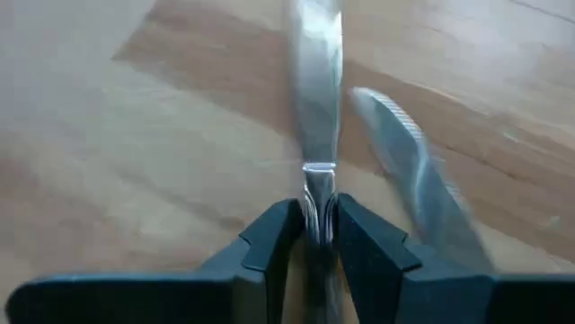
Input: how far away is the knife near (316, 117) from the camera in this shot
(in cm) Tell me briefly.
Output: The range from the camera to the knife near (316, 117) is 11.0 centimeters.
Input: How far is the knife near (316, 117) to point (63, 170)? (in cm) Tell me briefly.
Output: Measured in 3D, the distance from the knife near (316, 117) to point (63, 170) is 9.8 centimeters.
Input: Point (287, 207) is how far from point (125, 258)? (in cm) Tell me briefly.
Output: As the crow flies, point (125, 258) to point (287, 207) is 6.0 centimeters.
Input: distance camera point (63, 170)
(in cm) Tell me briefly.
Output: The depth of point (63, 170) is 11.0 centimeters.
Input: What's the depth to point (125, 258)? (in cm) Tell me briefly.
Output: The range from the camera to point (125, 258) is 10.1 centimeters.
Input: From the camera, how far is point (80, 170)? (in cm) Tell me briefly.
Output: Point (80, 170) appears at a camera distance of 11.0 centimeters.
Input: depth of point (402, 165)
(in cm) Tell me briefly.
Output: Looking through the camera, point (402, 165) is about 10.5 centimeters away.
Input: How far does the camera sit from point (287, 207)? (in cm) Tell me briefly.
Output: Relative to the camera, point (287, 207) sits at a depth of 9.4 centimeters.
